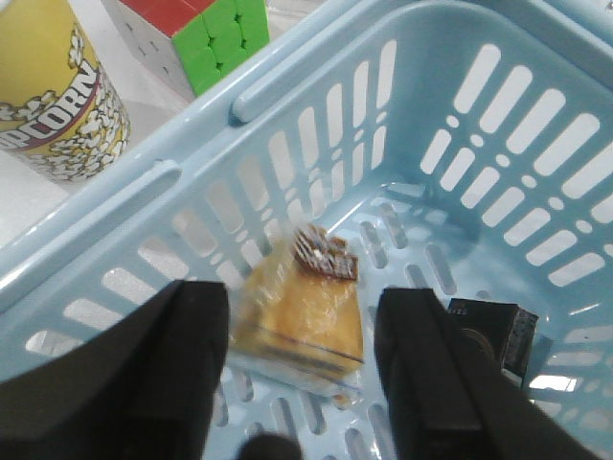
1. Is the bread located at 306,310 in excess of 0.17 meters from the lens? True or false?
True.
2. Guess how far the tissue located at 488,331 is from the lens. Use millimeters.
284
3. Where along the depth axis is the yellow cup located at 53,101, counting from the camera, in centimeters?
29.6
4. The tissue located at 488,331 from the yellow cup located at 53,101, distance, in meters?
0.303
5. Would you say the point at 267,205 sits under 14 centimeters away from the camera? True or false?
False.
